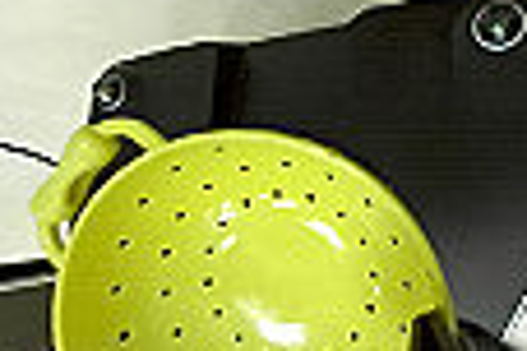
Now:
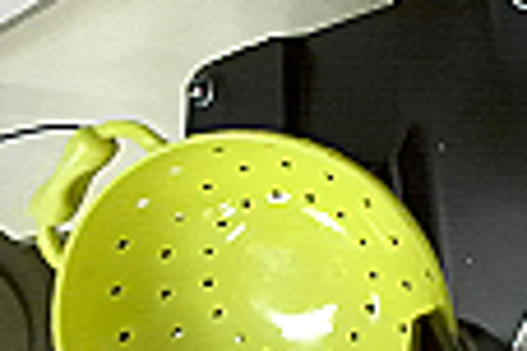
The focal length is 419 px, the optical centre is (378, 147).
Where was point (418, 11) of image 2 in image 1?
[376, 34]
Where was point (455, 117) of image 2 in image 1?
[407, 154]
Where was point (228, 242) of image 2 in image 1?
moved
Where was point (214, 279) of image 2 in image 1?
moved
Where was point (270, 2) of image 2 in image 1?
[208, 3]
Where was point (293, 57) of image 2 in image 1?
[228, 66]
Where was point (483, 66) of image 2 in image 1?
[441, 103]
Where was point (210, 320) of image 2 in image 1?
moved
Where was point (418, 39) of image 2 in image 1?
[374, 64]
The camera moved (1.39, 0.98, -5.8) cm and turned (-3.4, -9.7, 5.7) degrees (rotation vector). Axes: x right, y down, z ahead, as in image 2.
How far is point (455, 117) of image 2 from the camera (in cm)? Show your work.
Match in image 1: (407, 154)
Lens distortion: small
With the camera's turn undone = (407, 154) rotated by (3.4, 9.7, -5.7) degrees = (479, 122)
Parallax in x = 479 - 455 = 24 px
Pixels from centre = 479 - 378 = 101 px
Depth = (focal length · move right - pixels from centre · move ahead) / parallax = (419 · 1.39 - 101 · (-5.8)) / 24 = (582.41 - (-585.8)) / 24 = 1168.21 / 24 = 48.7 cm
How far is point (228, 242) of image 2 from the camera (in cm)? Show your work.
Match in image 1: it moved, so can't triangulate
Depth by eye ≈ 15.5 cm
